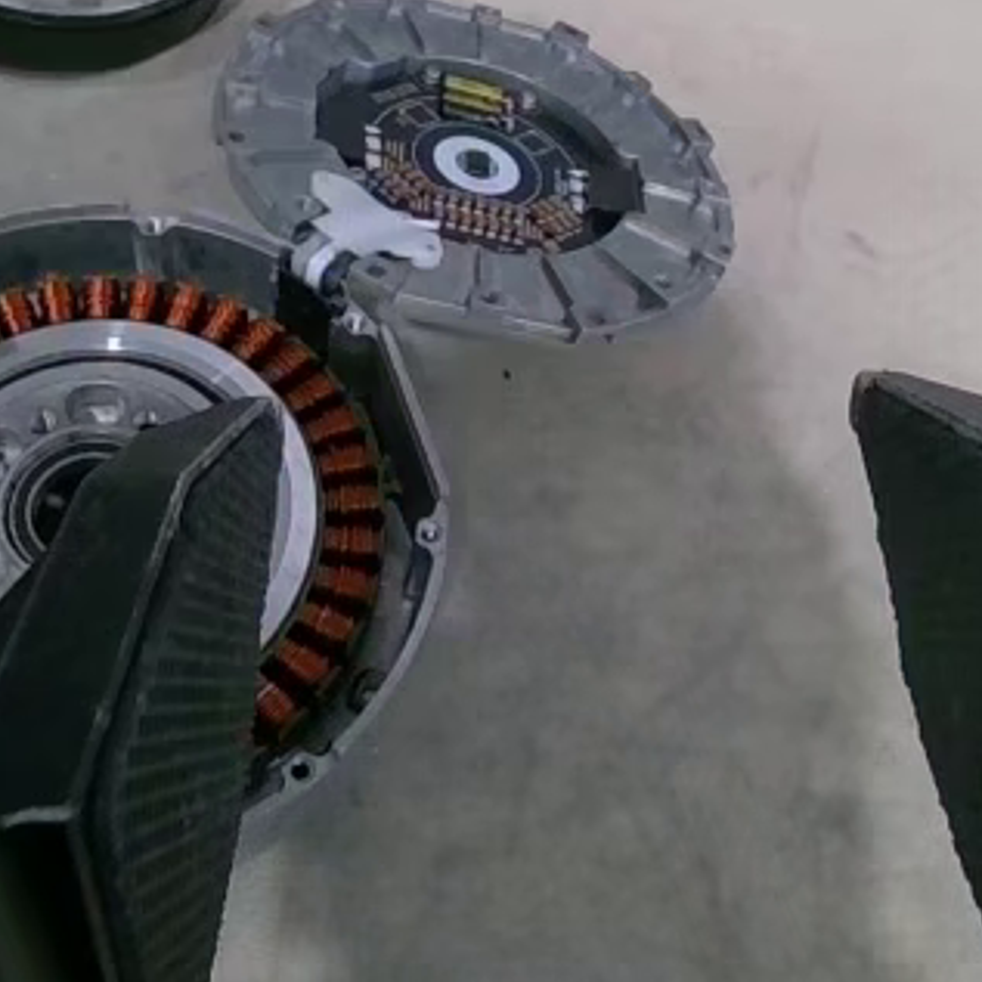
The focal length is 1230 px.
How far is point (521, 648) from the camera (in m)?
0.177
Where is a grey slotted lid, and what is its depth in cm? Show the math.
Position in the image: (645, 258)
Endpoints: (217, 102), (732, 236)
Size in the image = √((732 − 217)² + (236 − 102)²) = 532 px
Physical size ≈ 9.2 cm
Distance from the camera = focal length × physical size / size in the image = 1230 × 9.2 / 532 = 21.3 cm
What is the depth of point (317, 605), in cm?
16.1
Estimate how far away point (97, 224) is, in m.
0.182
